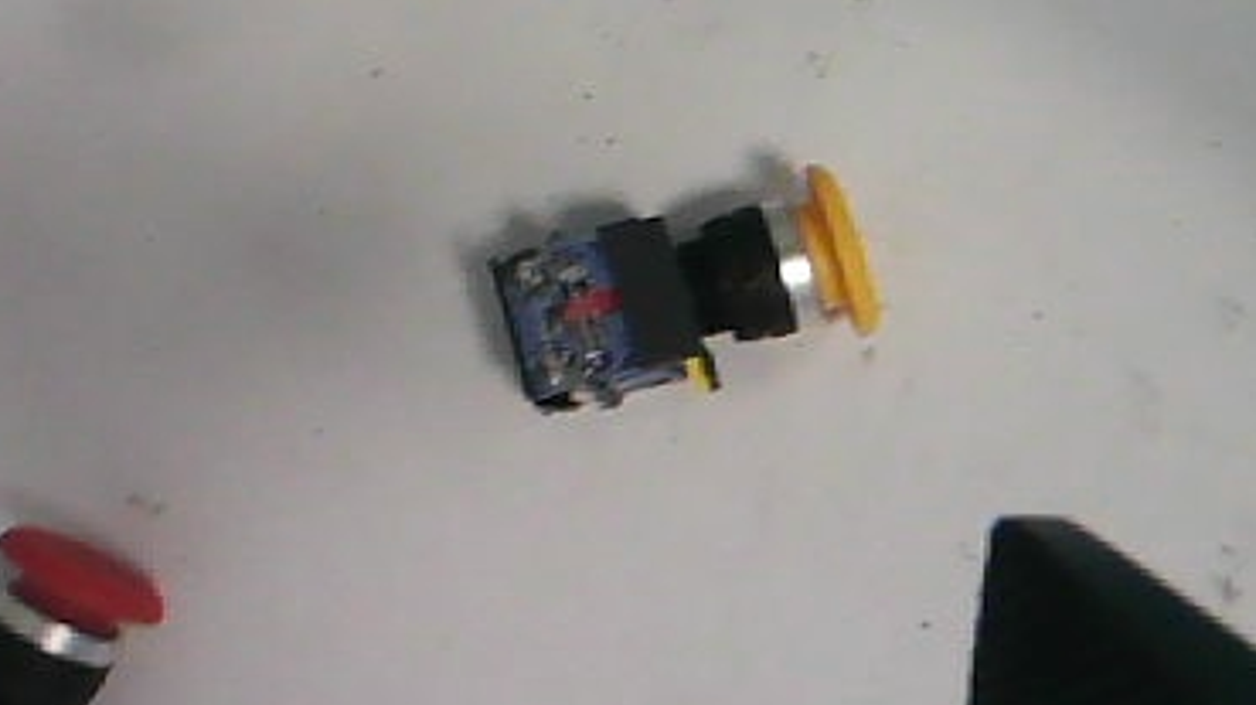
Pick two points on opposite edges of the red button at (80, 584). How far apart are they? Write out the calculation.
Physical span: about 3.5 cm
Edge pixels: (0, 551), (160, 618)
Span in the image = sqrt((160 - 0)^2 + (618 - 551)^2) = 173 px
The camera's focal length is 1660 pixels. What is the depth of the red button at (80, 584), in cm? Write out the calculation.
Distance = focal length * physical span / span in the image = 1660 * 3.5 / 173 = 33.6 cm
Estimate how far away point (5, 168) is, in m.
0.397
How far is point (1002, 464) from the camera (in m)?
0.360
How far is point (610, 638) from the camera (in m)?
0.356
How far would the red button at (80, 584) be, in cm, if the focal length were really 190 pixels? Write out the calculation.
Distance = focal length * physical span / span in the image = 190 * 3.5 / 173 = 3.8 cm
